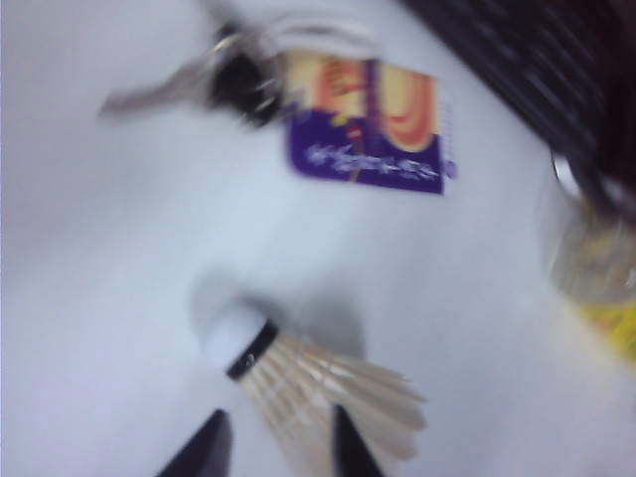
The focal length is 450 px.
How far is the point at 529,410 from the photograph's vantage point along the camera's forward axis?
0.907ft

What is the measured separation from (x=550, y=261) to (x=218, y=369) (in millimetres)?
231

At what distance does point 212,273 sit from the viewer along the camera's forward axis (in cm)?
18.5

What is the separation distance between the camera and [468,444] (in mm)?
248

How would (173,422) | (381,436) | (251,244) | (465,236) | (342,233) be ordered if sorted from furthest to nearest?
(465,236) → (342,233) → (251,244) → (173,422) → (381,436)

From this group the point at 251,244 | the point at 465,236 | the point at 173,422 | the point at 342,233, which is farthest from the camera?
the point at 465,236

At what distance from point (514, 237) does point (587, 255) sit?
2.05 inches

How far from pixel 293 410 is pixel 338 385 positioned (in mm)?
17

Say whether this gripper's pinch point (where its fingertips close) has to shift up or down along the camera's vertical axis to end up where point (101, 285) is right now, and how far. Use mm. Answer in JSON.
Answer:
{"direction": "up", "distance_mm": 21}

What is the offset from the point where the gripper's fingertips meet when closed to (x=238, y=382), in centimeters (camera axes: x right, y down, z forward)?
(-2.2, 1.3, 6.8)

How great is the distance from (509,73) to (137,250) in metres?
0.227

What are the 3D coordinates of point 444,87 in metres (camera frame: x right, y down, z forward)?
(0.070, -0.090, 0.267)

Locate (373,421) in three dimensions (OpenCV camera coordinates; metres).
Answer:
(0.016, 0.061, 0.152)

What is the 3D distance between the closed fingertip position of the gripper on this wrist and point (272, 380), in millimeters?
66

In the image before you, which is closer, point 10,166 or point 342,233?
point 10,166

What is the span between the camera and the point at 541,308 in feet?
0.961

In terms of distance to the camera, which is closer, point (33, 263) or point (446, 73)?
point (33, 263)

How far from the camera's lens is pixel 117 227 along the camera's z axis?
0.169 m

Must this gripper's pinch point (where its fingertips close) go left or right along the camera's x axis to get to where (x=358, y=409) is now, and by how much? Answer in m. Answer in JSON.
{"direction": "right", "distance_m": 0.020}

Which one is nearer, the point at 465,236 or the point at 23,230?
the point at 23,230

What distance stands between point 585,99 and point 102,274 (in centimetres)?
30.2

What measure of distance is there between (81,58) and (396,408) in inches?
6.81

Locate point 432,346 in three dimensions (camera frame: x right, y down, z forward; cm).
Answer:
(5.7, 5.7, 24.2)

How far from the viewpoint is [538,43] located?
0.278m

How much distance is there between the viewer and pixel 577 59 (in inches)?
11.77

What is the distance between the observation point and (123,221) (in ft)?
0.559

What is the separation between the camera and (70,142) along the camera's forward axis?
16.5cm
